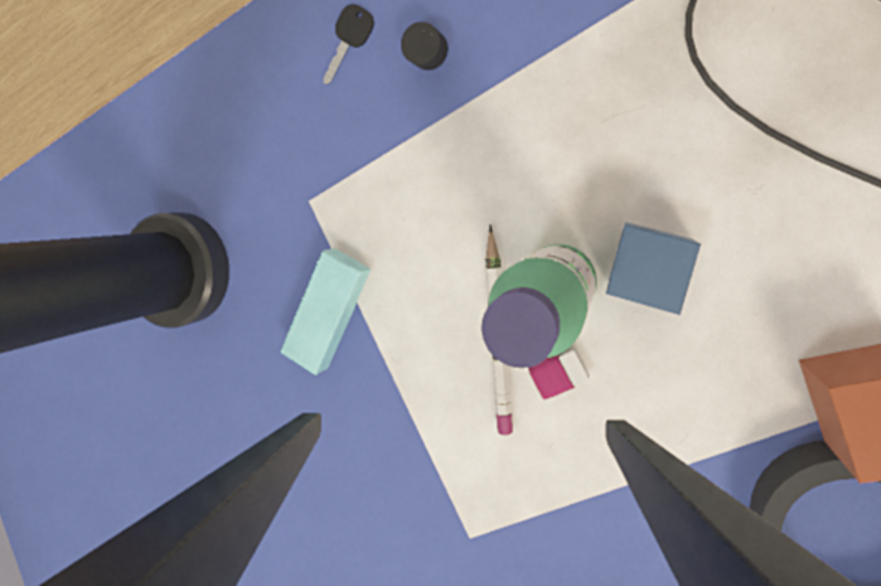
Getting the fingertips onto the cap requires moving 2.7 cm left, 17.4 cm up and 17.9 cm forward.
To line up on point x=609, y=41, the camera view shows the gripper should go up.
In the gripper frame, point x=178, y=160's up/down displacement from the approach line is 11.0 cm up.
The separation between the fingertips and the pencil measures 18.4 cm.
